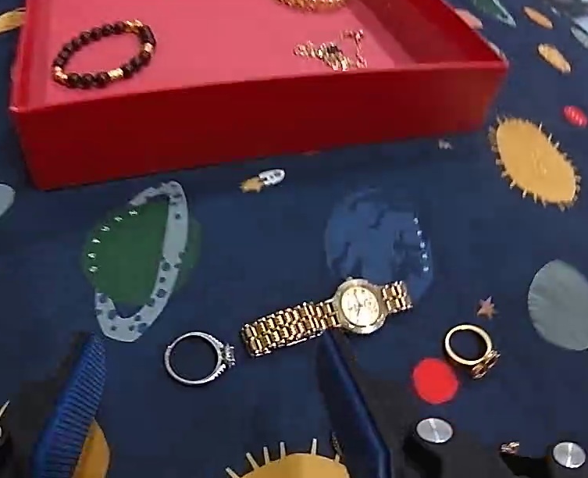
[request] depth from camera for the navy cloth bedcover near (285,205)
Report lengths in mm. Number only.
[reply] 205
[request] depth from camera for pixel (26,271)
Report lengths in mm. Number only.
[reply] 169
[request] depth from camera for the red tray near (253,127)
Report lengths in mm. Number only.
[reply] 201
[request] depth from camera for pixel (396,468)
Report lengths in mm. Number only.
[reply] 75
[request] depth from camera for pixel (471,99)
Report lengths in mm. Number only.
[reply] 237
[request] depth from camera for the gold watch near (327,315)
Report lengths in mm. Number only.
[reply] 182
